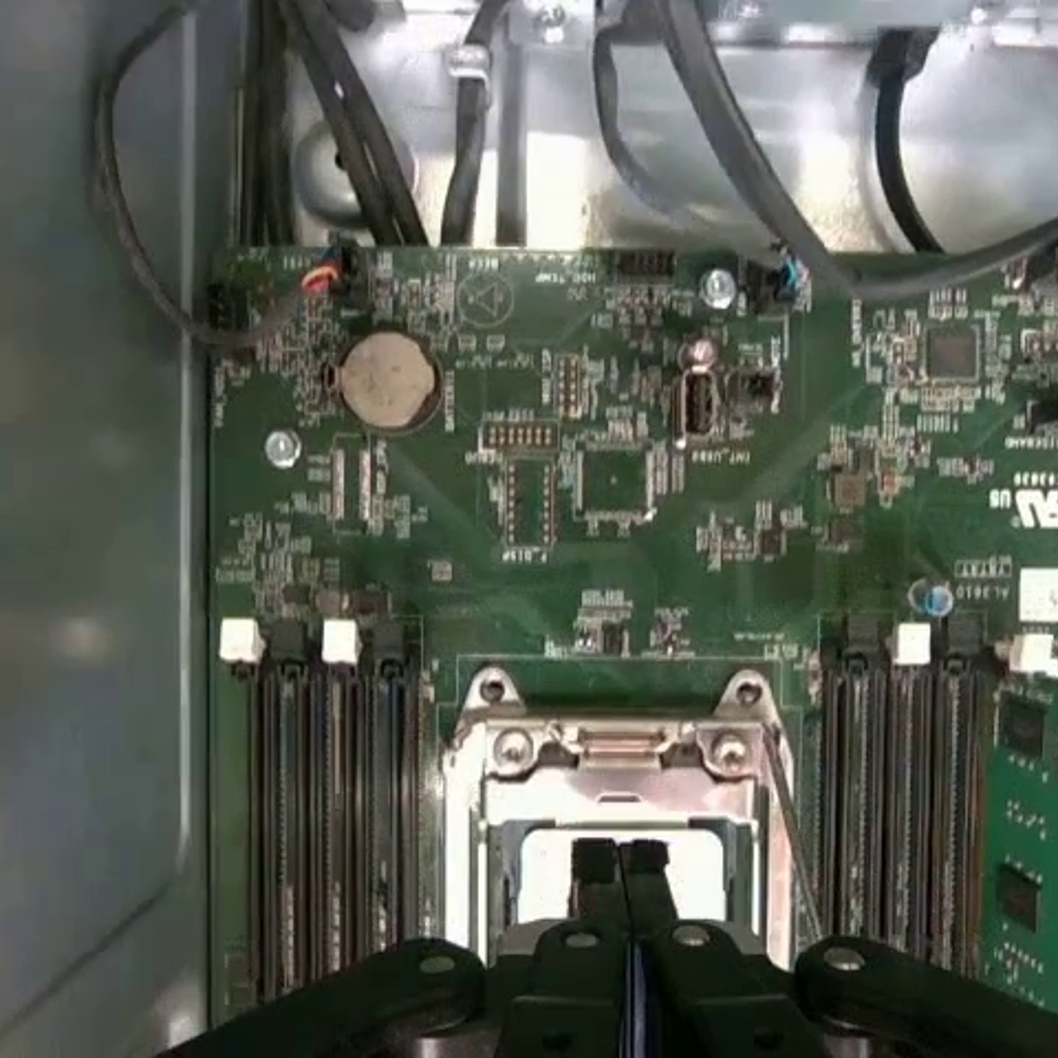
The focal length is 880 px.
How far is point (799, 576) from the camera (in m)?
0.191
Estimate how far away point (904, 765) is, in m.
0.189
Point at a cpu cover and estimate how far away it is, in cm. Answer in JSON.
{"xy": [611, 761], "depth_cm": 18.5}
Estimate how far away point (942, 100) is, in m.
0.204
